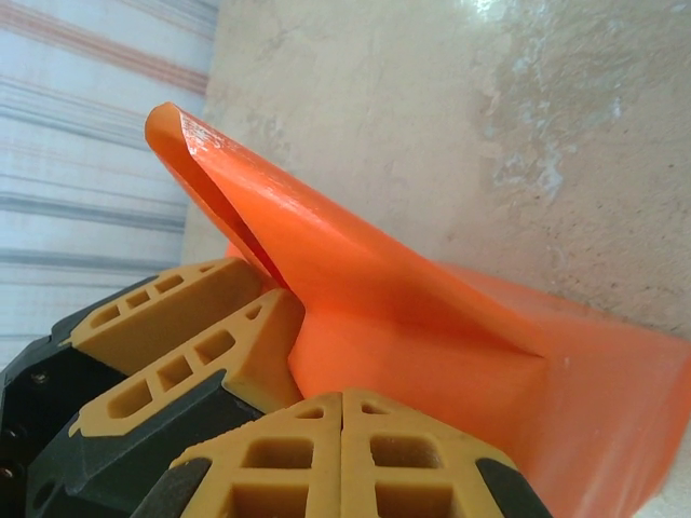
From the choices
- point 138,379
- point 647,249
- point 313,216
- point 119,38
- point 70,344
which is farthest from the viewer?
point 119,38

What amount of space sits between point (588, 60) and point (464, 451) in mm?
230

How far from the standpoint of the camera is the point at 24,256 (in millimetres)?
562

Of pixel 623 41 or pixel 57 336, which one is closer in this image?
pixel 57 336

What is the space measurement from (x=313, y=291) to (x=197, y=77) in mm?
667

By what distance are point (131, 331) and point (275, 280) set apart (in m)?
0.052

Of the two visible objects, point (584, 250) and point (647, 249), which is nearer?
point (647, 249)

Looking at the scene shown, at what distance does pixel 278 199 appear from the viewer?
86mm

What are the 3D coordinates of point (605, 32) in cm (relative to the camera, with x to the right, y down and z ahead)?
(13.3, -11.4, 21.5)

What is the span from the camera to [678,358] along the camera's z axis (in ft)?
0.563

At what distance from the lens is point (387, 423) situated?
0.248ft

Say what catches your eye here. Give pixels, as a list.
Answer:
- paper (432,324)

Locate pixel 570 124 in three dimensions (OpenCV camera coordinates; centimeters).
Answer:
(12.1, -7.0, 22.4)

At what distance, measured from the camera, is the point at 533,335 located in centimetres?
8.3

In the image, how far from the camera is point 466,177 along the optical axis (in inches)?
10.64

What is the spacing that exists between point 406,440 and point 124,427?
6.5cm

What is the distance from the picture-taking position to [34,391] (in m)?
0.133

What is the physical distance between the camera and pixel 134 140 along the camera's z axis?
621 mm
